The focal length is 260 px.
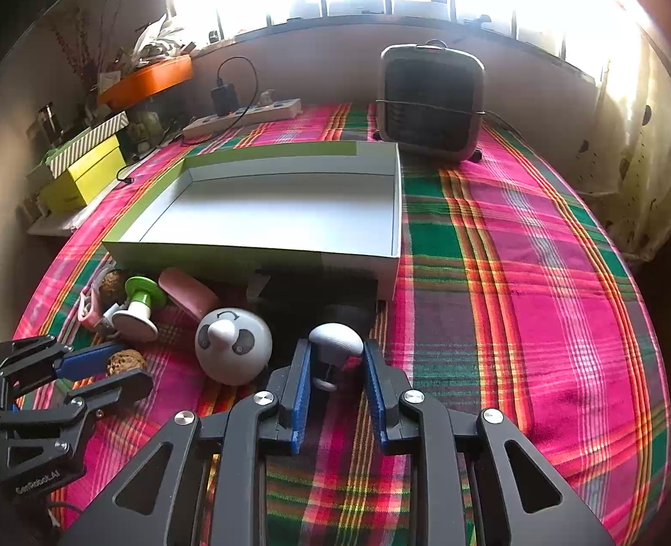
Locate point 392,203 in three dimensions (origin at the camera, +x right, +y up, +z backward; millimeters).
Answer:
(46, 57, -206)

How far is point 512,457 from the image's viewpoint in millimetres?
48

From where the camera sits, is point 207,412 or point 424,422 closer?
point 424,422

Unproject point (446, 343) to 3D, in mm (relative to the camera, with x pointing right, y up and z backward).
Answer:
(59, -37, -127)

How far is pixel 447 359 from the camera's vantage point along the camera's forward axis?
0.121 metres

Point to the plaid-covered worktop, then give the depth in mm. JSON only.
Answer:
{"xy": [529, 273], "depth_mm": 152}

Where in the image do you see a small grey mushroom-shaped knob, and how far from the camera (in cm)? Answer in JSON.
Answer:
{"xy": [337, 341], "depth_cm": 11.1}

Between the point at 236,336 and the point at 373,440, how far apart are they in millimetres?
79

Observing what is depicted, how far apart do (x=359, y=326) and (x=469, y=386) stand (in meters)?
0.065

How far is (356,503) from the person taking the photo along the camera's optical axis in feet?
0.260

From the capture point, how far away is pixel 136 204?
0.640ft

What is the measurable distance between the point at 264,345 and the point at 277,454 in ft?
0.198

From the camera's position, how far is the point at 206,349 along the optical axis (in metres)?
0.116

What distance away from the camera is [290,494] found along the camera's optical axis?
8.3cm

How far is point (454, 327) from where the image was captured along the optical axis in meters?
0.133

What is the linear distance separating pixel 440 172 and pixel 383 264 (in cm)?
17.8

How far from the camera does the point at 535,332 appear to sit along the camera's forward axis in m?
0.123

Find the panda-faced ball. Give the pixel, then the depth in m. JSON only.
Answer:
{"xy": [233, 345], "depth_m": 0.115}

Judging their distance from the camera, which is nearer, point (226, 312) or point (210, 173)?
point (226, 312)

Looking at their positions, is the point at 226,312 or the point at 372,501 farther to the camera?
the point at 226,312
